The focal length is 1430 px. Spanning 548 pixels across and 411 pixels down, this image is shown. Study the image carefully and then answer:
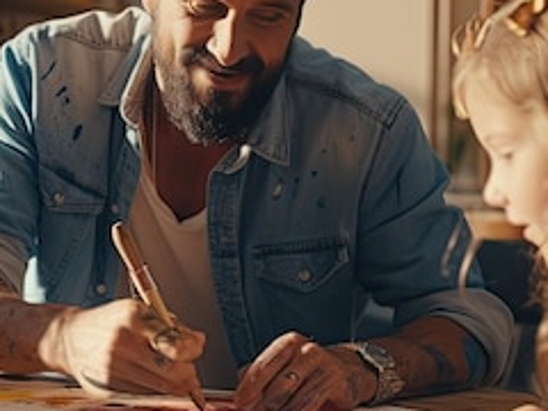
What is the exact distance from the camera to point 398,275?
1.86 metres

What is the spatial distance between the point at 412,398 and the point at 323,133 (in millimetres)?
479

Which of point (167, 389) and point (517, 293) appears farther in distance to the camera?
point (517, 293)

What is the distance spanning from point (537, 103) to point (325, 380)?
43 cm

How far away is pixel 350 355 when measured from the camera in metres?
1.48

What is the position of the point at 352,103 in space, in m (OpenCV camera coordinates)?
(0.10, -0.13, 1.92)

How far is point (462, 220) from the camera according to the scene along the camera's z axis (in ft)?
6.17

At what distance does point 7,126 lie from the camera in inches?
74.9

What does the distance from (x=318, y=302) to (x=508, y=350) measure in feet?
0.91

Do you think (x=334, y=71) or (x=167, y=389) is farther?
(x=334, y=71)

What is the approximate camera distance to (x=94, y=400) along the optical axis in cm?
141

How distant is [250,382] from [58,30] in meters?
0.78

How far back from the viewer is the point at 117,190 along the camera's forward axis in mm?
1926

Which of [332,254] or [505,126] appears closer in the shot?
[505,126]

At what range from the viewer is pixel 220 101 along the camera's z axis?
5.90ft

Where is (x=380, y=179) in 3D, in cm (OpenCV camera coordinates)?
(14, -3, 189)

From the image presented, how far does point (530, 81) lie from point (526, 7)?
0.06 m

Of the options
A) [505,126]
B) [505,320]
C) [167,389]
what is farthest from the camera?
[505,320]

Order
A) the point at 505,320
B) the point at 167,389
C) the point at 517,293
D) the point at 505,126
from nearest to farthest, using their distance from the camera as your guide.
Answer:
1. the point at 505,126
2. the point at 167,389
3. the point at 505,320
4. the point at 517,293

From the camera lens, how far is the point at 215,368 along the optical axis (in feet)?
6.26

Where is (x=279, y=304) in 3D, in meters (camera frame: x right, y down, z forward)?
(0.01, 0.13, 1.90)

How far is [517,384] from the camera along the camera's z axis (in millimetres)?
2890

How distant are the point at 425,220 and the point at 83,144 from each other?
0.47 meters
